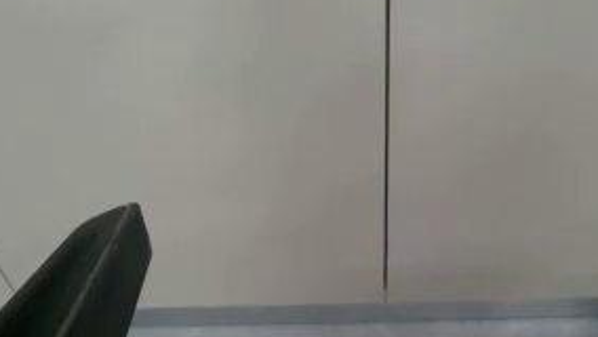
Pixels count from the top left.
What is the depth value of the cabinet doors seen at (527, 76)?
0.523 m
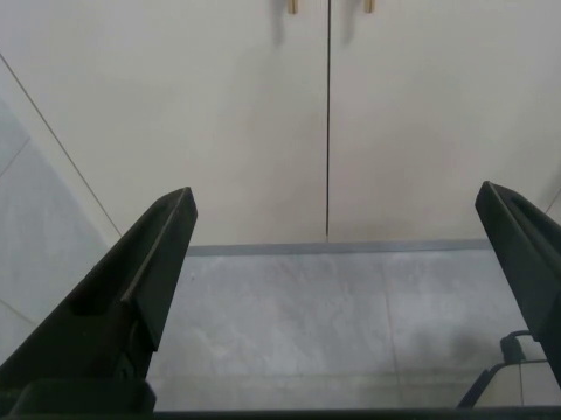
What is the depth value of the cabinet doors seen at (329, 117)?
0.515 m
